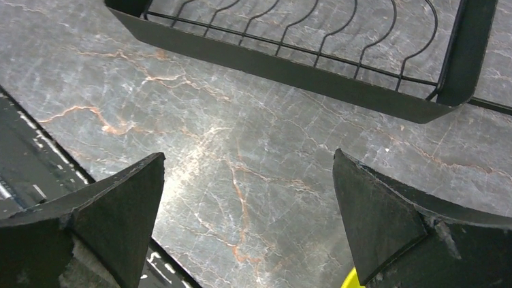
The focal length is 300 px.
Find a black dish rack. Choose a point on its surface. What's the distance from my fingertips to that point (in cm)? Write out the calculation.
Where the fingertips would meet: at (248, 158), depth ≈ 15.0 cm
Black dish rack: at (215, 12), depth ≈ 30.6 cm
Forward = object depth - fingertip depth = 30.6 - 15.0 = 15.6 cm
Right of the fingertips ≈ -3.6 cm
Down from the fingertips ≈ -13.5 cm
Distance = √(forward² + right² + down²) = √(15.6² + (-3.6)² + (-13.5)²) = 20.9 cm
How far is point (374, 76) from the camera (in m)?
0.272
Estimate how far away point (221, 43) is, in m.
0.221
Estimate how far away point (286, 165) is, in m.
0.264
